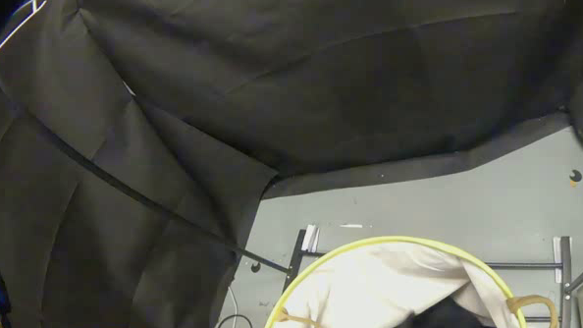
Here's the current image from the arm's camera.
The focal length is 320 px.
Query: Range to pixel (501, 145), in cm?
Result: 82.7 cm
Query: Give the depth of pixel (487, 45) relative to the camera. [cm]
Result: 63.4 cm
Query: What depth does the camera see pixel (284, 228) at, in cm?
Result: 109.0 cm
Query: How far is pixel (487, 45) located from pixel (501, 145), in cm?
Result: 39.2 cm
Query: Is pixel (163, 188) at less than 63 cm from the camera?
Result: no
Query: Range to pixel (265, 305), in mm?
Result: 961 mm
